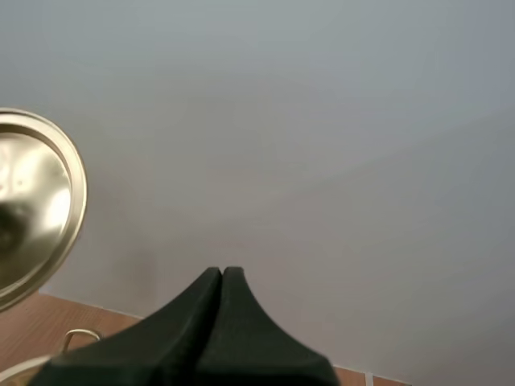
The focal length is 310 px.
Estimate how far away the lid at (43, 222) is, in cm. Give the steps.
Real size ≈ 13.2 cm
Endpoints: (43, 118), (43, 283)
Size in the image = 283 - 118 = 165 px
Distance from the camera = focal length * real size / size in the image = 310 * 13.2 / 165 = 24.8 cm
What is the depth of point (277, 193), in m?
0.361
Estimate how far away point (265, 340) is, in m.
0.063
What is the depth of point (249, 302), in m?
0.085
